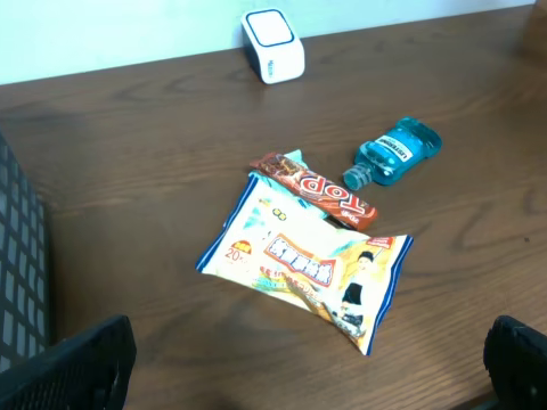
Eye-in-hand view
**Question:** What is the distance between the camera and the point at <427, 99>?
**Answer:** I'd say 66.7 centimetres.

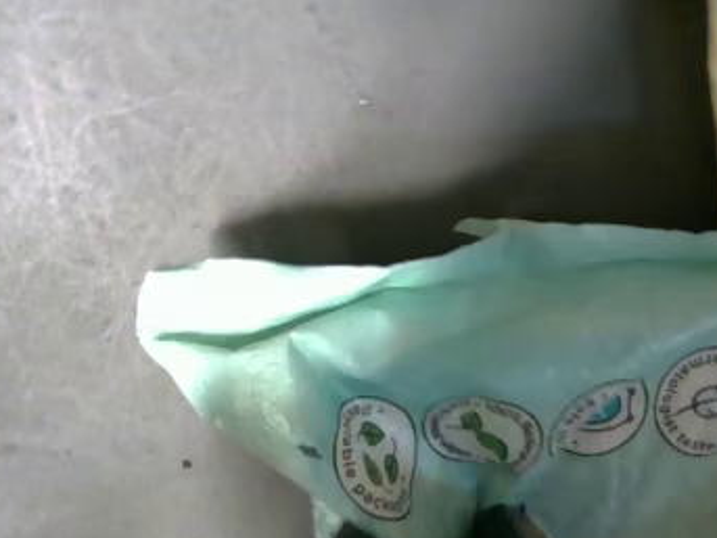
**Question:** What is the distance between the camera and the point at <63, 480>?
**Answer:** I'd say 9.6 centimetres.

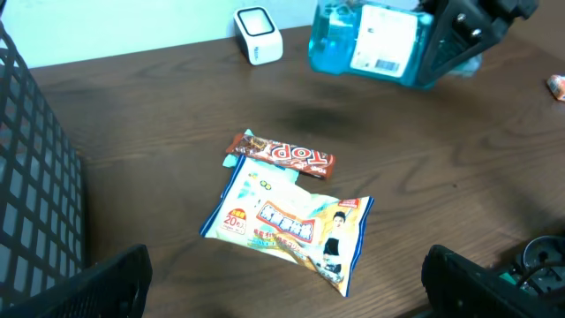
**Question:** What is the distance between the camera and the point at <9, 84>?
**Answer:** I'd say 27.2 centimetres.

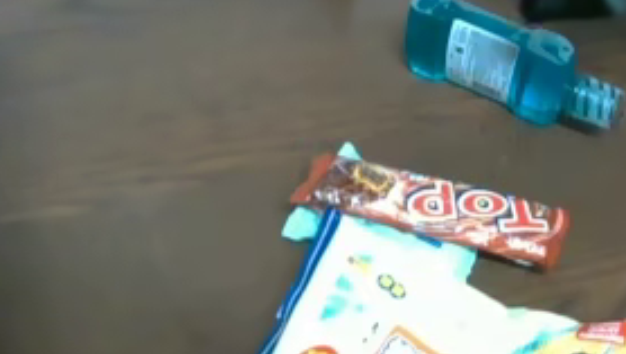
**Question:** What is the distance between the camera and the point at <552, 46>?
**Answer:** I'd say 52.0 centimetres.

